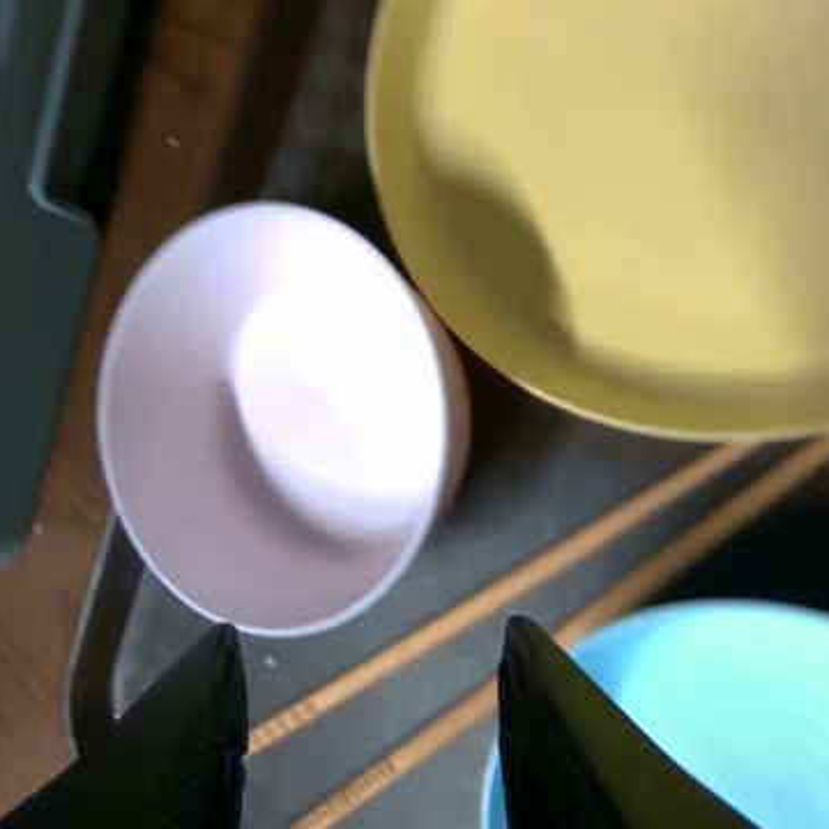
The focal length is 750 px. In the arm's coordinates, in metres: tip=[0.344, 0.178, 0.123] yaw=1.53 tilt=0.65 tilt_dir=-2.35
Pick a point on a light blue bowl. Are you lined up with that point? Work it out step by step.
Light blue bowl: at (816, 717)
Spot straight below the gripper: (588, 534)
Error right in the picture ≈ 0.056 m
Error up in the picture ≈ -0.040 m
Picture right, in the arm's axes = (cos(yaw), sin(yaw)) = (cos(1.53), sin(1.53)) = (0.041, 0.999)
Picture up, in the arm's axes = (-sin(yaw), cos(yaw)) = (-0.999, 0.041)
Move = error right × picture right + error up × picture up = 0.056 × (0.041, 0.999) + (-0.040) × (-0.999, 0.041) = (0.042, 0.054) m
New position = tip + move = (0.344, 0.178) + (0.042, 0.054) = (0.386, 0.232) m
Distance to move = √(0.042² + 0.054²) = 0.068 m
Lined up (within 0.02 m)? 0.068 ≥ 0.02, so no
